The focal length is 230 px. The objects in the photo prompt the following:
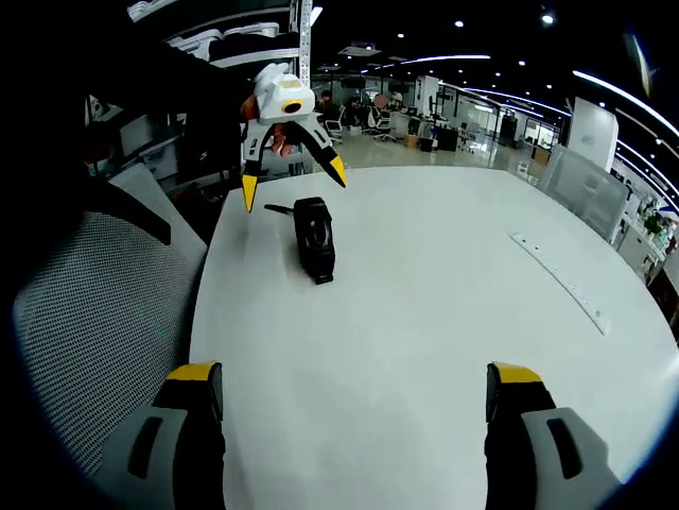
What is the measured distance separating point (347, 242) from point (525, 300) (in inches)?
11.83

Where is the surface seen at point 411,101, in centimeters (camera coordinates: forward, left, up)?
(459.7, -163.6, 412.4)

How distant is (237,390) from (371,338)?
151mm

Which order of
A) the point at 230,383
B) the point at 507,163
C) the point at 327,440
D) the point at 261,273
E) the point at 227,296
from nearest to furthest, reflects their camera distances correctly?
the point at 327,440 < the point at 230,383 < the point at 227,296 < the point at 261,273 < the point at 507,163

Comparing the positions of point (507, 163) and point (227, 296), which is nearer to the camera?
point (227, 296)

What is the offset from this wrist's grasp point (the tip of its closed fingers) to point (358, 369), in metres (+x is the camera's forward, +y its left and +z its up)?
(0.076, -0.006, -0.043)

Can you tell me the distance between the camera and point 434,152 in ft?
12.801

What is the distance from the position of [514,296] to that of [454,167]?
0.668 metres

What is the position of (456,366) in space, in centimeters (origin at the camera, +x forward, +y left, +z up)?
(19.7, -11.4, -10.9)

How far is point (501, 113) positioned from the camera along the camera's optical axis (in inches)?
154.31

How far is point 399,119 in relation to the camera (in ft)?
13.570

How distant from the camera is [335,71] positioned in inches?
161.61

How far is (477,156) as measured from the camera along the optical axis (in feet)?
12.837

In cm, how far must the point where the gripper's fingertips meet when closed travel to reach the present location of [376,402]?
8.6

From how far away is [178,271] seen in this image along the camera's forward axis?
0.901 feet

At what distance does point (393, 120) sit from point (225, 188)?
15.083 feet

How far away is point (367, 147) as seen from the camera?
12.856ft

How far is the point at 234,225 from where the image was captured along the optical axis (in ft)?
1.336

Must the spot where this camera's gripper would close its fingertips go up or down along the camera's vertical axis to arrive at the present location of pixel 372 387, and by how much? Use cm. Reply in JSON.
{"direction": "down", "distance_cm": 5.6}

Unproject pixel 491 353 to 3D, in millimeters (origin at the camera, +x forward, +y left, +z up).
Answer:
(203, -164, -105)

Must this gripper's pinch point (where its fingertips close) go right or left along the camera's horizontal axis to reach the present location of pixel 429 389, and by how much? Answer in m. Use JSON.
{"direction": "right", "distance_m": 0.074}

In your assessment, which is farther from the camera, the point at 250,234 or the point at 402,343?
the point at 250,234

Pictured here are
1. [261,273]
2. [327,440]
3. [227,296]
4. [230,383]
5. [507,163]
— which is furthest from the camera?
[507,163]

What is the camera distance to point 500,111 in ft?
12.833

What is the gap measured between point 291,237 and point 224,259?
120 millimetres

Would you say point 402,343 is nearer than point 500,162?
Yes

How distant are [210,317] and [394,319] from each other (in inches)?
8.91
